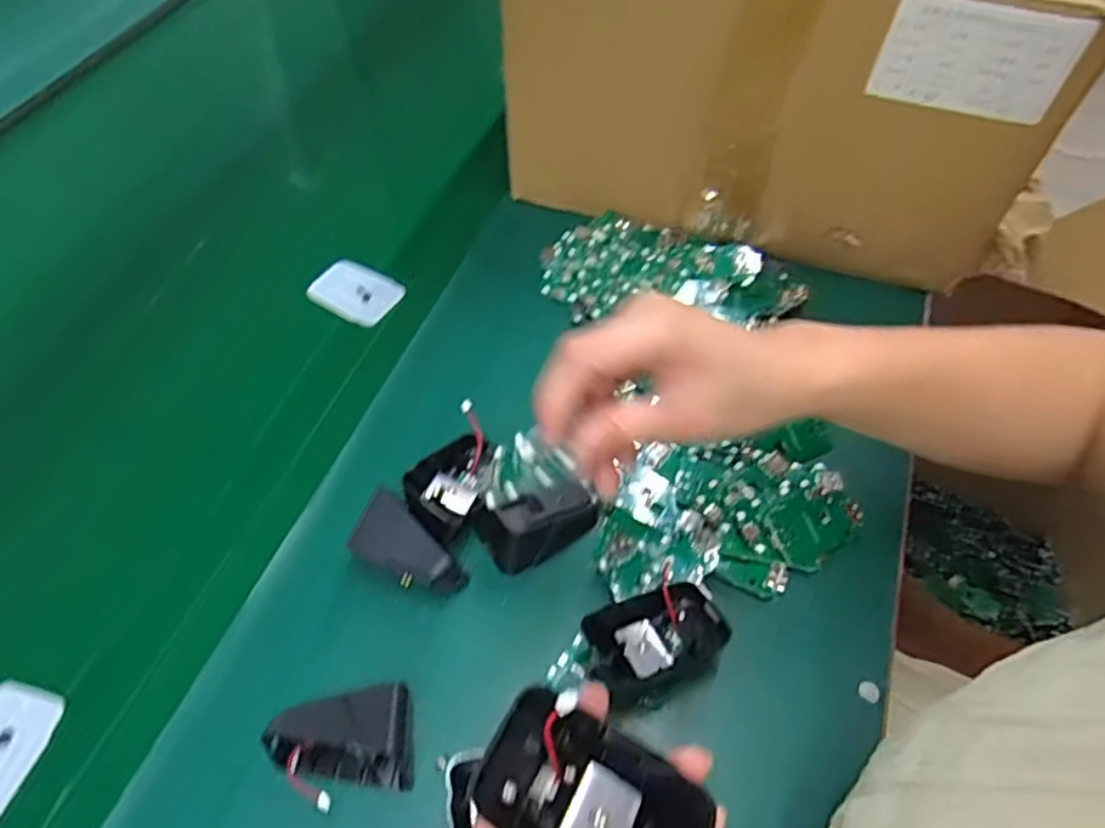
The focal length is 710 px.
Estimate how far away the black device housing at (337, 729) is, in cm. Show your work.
Edge pixels: (261, 736), (413, 736)
Real span ≈ 7.4 cm
Apparent span = 413 - 261 = 152 px
Distance = focal length * real span / apparent span = 710 * 7.4 / 152 = 34.6 cm
